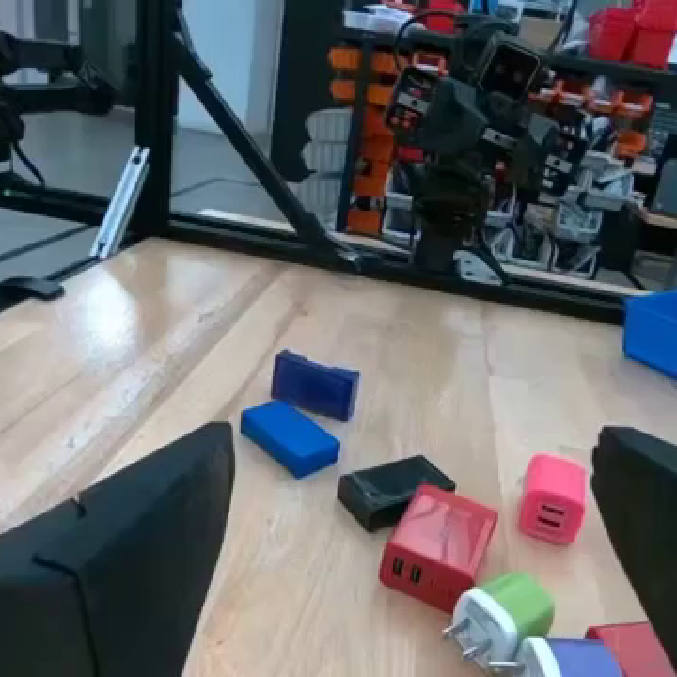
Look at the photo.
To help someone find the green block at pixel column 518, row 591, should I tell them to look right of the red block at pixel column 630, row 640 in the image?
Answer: no
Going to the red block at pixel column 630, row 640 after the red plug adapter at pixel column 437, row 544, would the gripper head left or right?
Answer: right
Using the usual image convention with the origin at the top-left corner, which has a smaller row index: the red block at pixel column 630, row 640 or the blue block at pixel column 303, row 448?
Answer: the blue block
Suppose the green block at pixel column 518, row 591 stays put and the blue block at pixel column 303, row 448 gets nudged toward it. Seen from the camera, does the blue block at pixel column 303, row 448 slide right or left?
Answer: right
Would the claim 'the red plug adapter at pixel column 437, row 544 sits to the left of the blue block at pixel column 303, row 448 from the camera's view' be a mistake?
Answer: yes
